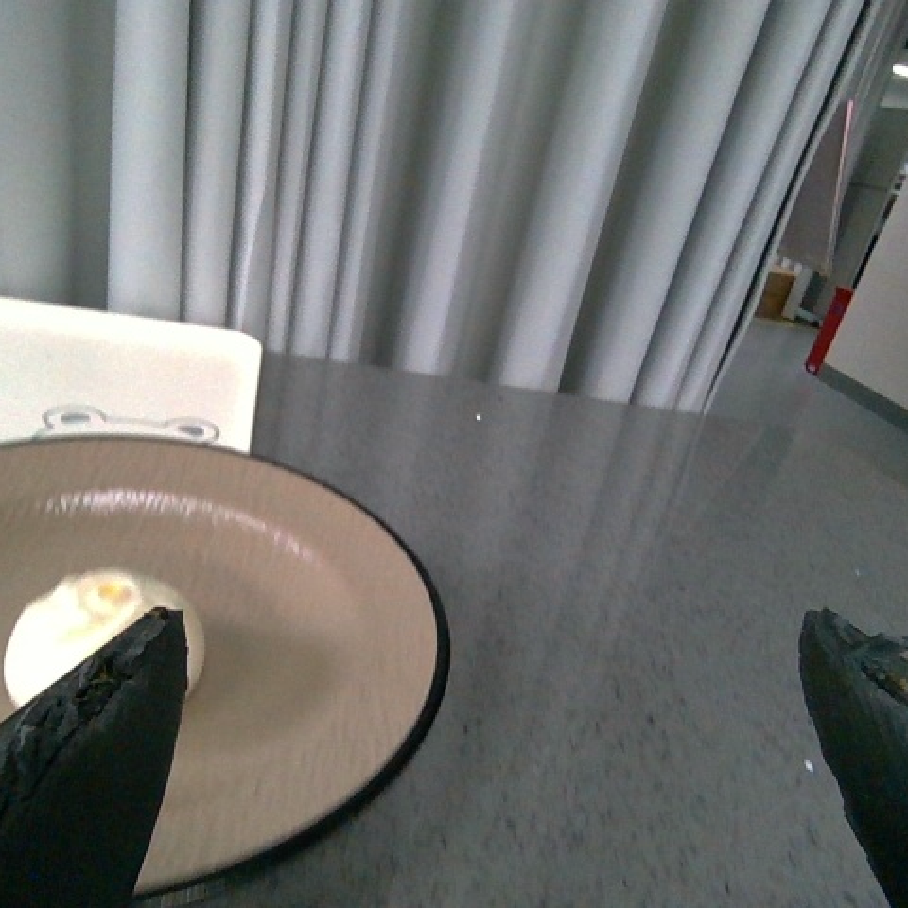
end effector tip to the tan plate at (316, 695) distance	16.5 centimeters
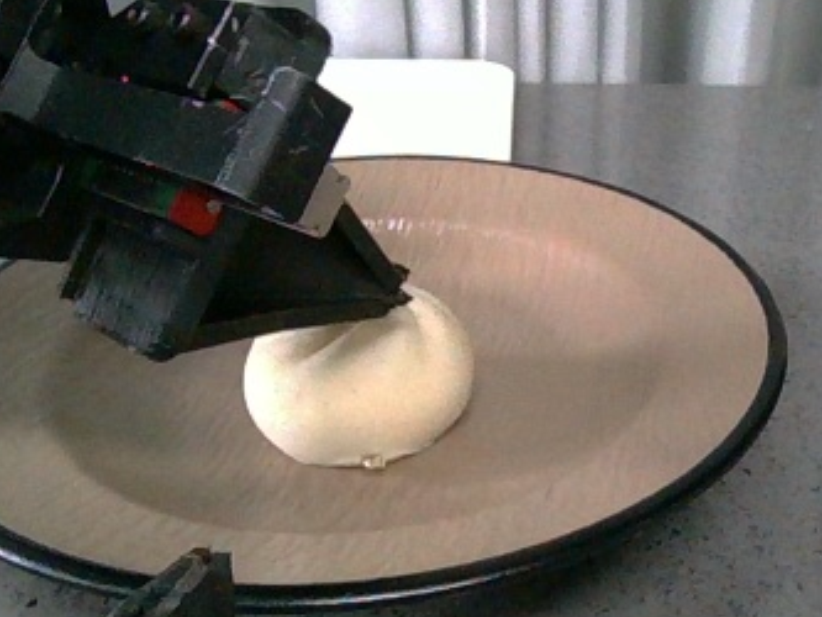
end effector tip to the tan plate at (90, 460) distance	18.2 centimeters
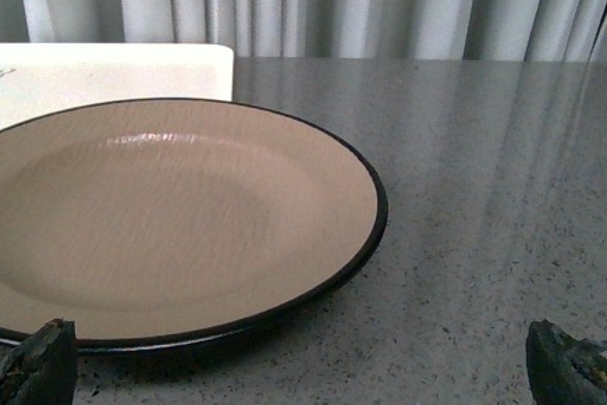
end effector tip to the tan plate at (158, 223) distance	20.2 centimeters
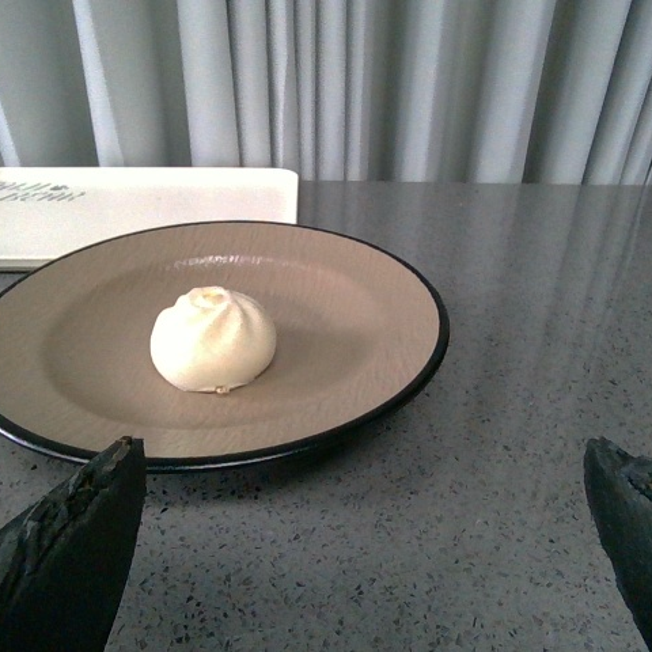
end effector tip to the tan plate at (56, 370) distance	19.6 centimeters
